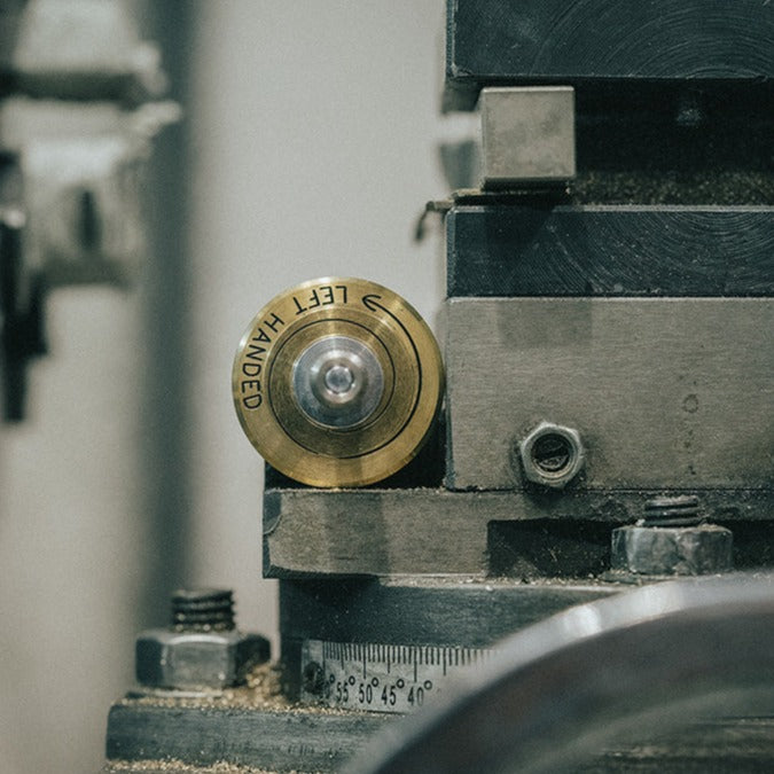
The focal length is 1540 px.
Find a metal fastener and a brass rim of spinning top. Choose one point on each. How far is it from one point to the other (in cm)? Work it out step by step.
Metal fastener: at (198, 646), depth ≈ 20.0 cm
Brass rim of spinning top: at (337, 383), depth ≈ 18.2 cm
Gap in the image plane ≈ 3.9 cm
Depth gap = 20.0 − 18.2 = 1.8 cm
Straight-line distance = √(gap in the image plane² + depth gap²) = √(3.9² + 1.8²) = 4.3 cm
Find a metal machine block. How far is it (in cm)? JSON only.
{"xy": [528, 135], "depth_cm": 18.5}
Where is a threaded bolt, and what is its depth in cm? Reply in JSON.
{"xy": [202, 610], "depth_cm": 20.6}
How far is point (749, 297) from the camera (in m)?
0.187
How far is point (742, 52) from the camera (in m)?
0.186
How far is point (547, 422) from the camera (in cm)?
18.6
